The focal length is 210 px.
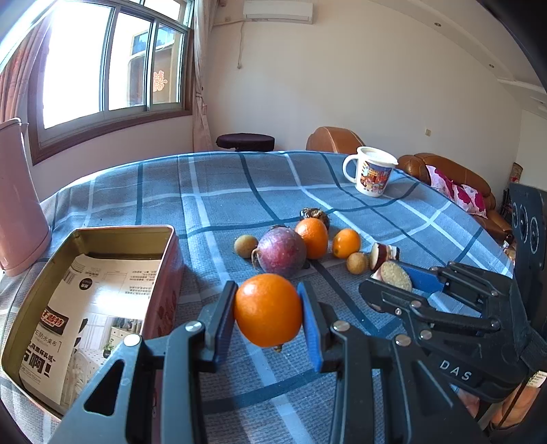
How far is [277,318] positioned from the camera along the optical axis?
92 mm

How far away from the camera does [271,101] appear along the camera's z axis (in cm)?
208.3

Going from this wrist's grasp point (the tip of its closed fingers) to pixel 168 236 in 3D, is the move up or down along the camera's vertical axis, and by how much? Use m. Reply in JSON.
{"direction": "up", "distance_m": 0.032}

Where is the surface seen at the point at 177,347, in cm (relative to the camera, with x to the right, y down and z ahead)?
(-3.3, 4.1, 6.3)

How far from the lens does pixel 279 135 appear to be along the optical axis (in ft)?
7.542

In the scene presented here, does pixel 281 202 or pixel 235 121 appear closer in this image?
pixel 281 202

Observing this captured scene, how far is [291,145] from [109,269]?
8.124ft

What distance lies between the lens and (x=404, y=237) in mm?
303

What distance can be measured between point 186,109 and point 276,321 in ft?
7.971

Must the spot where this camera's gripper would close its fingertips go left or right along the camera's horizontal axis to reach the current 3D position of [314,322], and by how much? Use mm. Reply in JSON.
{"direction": "right", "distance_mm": 20}

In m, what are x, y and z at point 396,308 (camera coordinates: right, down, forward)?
(0.083, 0.048, 0.110)

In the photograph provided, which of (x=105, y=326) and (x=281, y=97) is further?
(x=281, y=97)

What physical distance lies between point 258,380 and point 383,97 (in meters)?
2.798

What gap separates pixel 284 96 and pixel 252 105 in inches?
15.65

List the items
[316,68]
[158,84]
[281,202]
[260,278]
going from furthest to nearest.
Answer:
[316,68], [158,84], [281,202], [260,278]

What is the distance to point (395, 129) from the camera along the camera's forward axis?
6.579ft

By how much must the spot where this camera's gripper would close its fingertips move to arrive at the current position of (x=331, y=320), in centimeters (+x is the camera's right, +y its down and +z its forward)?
(2.9, 0.4, -4.6)

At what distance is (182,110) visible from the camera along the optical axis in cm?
179.9

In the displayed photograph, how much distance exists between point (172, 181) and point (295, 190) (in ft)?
0.782

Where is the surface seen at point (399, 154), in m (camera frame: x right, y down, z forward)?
(1.713, -1.031, 2.171)

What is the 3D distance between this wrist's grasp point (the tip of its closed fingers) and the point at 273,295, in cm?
3.4

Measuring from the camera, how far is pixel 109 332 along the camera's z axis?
0.130 meters

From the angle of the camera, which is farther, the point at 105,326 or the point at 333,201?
the point at 333,201

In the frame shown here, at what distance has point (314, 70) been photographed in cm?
179.5

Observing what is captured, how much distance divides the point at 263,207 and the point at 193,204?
4.46 inches

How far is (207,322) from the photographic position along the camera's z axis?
81mm

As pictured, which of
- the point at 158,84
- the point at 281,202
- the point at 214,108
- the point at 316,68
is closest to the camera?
the point at 281,202
